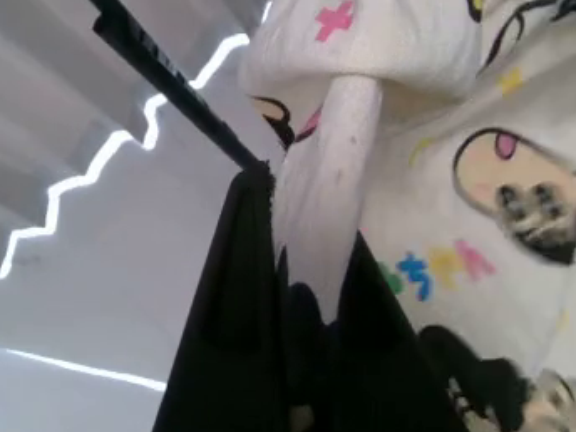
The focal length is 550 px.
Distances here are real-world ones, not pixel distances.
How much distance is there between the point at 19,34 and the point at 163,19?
0.379m

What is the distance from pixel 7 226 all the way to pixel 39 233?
0.128 metres

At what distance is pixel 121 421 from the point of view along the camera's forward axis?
3.893 ft

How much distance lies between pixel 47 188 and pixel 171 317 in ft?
2.042

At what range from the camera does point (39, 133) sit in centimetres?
143.6

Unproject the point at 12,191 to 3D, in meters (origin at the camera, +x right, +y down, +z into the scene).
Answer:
(-0.795, -0.070, 1.491)

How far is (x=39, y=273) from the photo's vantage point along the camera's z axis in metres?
1.444

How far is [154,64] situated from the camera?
54.7cm

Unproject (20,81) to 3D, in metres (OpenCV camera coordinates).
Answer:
(-0.672, -0.340, 1.292)

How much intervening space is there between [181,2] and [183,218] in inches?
22.95

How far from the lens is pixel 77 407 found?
1.237 meters

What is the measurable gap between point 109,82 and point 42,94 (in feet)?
0.593

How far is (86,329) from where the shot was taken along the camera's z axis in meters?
1.318

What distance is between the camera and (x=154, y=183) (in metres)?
1.423

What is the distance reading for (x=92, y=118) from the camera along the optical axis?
58.96 inches

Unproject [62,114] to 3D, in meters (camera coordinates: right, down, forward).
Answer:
(-0.624, -0.282, 1.441)

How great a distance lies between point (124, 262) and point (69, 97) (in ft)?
1.556

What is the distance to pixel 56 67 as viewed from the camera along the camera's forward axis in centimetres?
130.8
